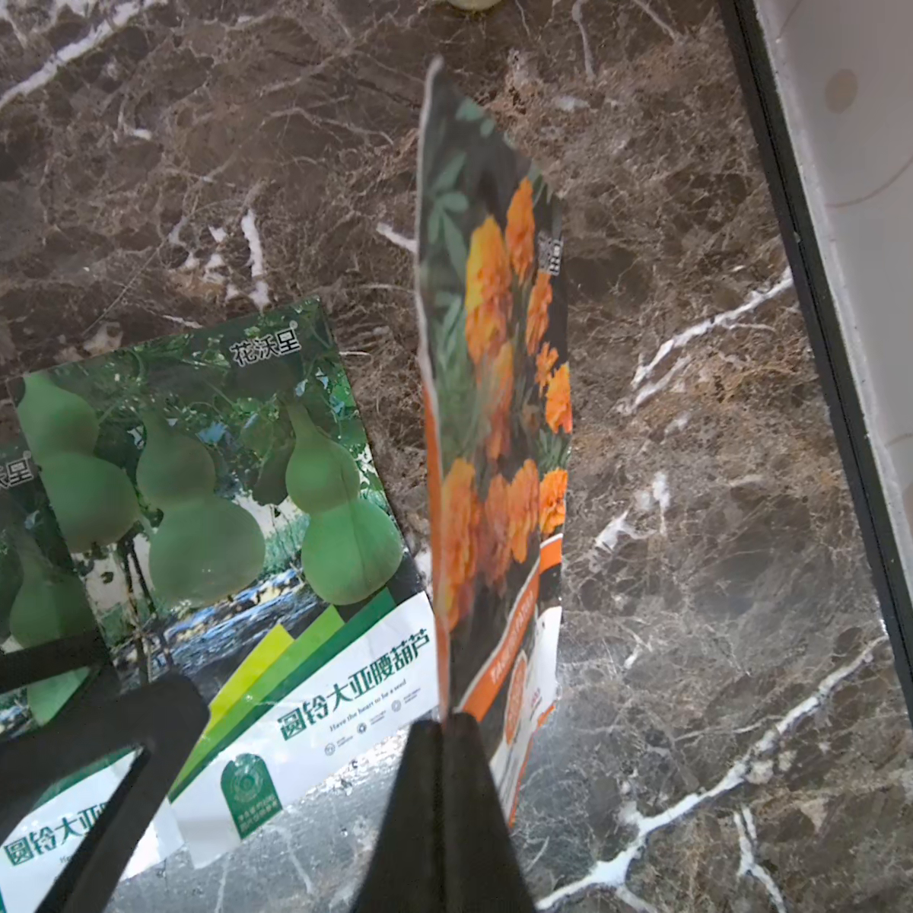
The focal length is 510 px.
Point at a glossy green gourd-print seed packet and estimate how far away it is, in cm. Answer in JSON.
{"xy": [198, 442], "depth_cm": 20.8}
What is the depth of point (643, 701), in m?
0.238
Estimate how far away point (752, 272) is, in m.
0.236
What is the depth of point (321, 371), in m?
0.216
